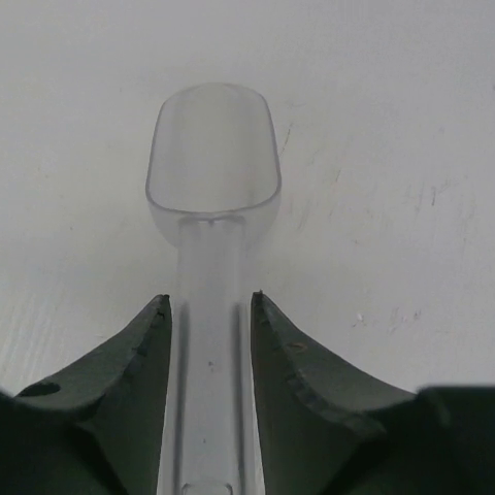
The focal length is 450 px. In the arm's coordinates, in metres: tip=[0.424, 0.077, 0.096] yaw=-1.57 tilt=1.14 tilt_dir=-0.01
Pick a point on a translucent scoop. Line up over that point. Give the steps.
Translucent scoop: pixel (212, 172)
Going straight down, the gripper lands at: (211, 312)
Gap right in the picture ≈ 0.001 m
Gap up in the picture ≈ 0.076 m
Picture right, in the arm's axes = (cos(yaw), sin(yaw)) = (cos(-1.57), sin(-1.57)) = (0.001, -1.000)
Picture up, in the arm's axes = (-sin(yaw), cos(yaw)) = (1.000, 0.001)
Move = gap right × picture right + gap up × picture up = 0.001 × (0.001, -1.000) + 0.076 × (1.000, 0.001) = (0.076, -0.001) m
Target = tip + move = (0.424, 0.077) + (0.076, -0.001) = (0.500, 0.076) m
Distance to move = √(0.076² + (-0.001)²) = 0.076 m
Lined up before moving (within 0.02 m)? 0.076 ≥ 0.02, so no
